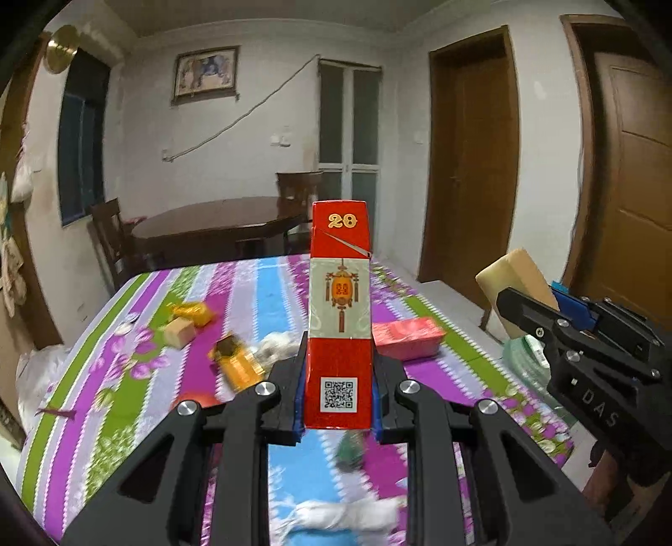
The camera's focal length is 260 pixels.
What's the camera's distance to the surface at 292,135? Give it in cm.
Roughly 198.6 centimeters.
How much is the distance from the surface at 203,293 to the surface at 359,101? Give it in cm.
It comes to 239.1 centimeters.
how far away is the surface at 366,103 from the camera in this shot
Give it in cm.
Depth: 209.5 centimeters.
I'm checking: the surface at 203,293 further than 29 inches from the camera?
no
